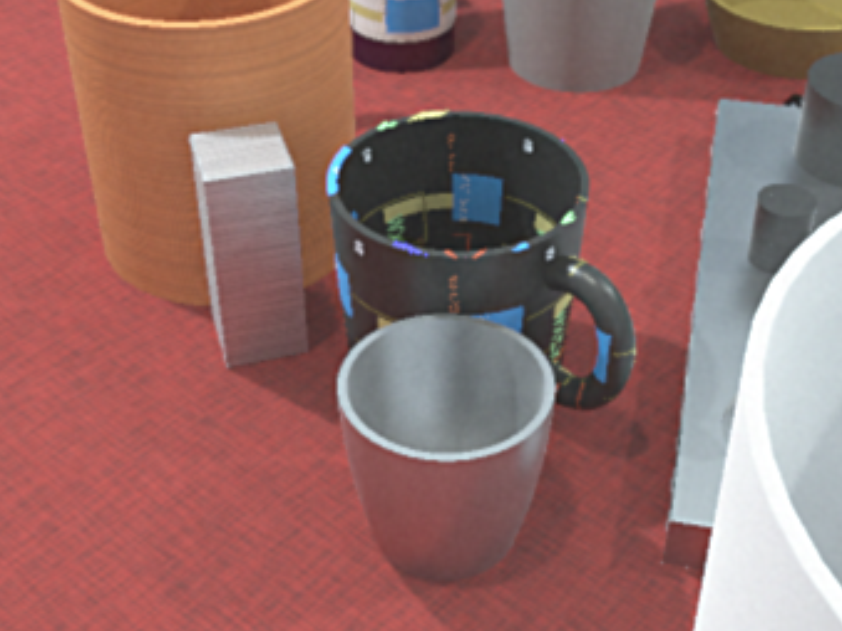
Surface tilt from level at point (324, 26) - 90°
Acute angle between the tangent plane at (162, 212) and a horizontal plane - 90°
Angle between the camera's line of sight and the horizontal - 39°
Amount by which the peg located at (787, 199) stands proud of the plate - 2.3 cm
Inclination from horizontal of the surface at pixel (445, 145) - 87°
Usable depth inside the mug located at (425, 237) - 6.8 cm
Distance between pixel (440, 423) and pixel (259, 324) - 7.2 cm
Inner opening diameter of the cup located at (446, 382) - 5.0 cm
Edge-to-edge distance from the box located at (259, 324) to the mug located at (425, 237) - 1.0 cm
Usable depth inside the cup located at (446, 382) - 4.9 cm
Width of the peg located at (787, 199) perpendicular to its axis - 1.8 cm
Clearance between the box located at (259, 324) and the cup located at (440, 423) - 5.7 cm
